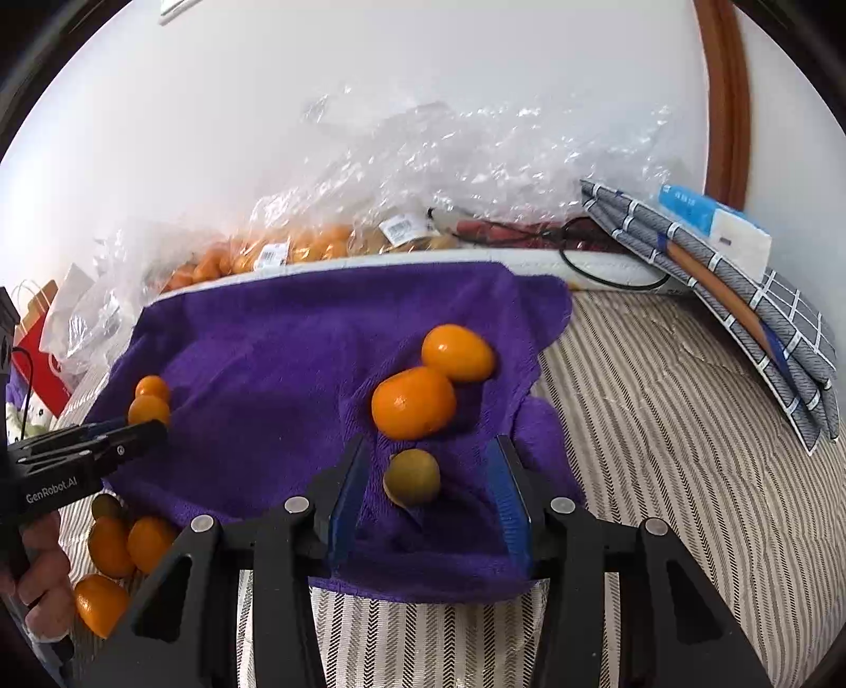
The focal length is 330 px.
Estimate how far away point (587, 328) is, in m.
0.225
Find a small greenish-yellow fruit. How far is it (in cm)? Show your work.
Pixel: (411, 478)
Opposite edges: (383, 482), (440, 473)
Span in pixels = sqrt((440 - 383)**2 + (482 - 473)**2) = 58 px
Real span ~ 2.4 cm
Depth = focal length * real span / span in pixels = 330 * 2.4 / 58 = 13.7 cm
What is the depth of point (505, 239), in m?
0.296
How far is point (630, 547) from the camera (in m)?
0.061
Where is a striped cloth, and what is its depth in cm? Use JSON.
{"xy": [661, 450], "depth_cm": 14.3}
